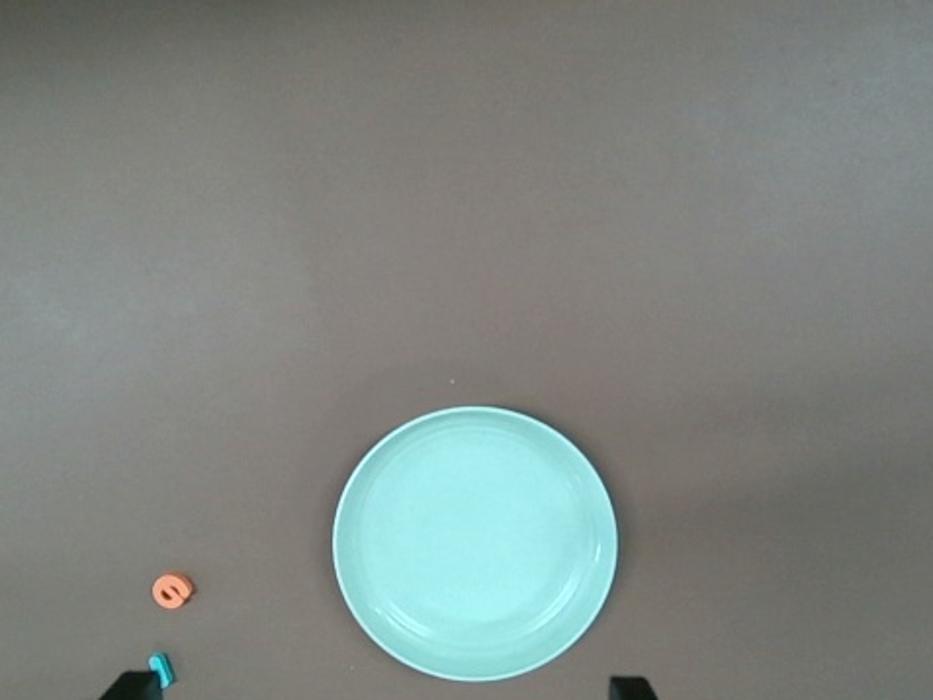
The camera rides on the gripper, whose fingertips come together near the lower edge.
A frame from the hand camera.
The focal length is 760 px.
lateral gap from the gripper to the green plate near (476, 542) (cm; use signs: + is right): 3.9
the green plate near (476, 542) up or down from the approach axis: down
